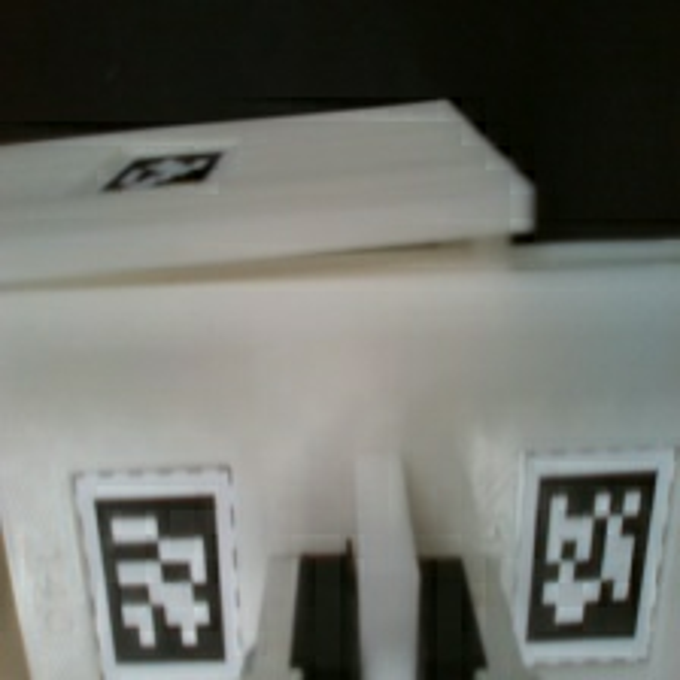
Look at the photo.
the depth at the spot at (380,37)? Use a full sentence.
The spot at (380,37) appears at a camera distance of 11.9 centimeters.

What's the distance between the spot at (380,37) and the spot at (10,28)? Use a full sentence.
The real-world distance between the spot at (380,37) and the spot at (10,28) is approximately 9.2 centimeters.

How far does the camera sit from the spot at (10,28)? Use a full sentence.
The spot at (10,28) appears at a camera distance of 11.8 centimeters.

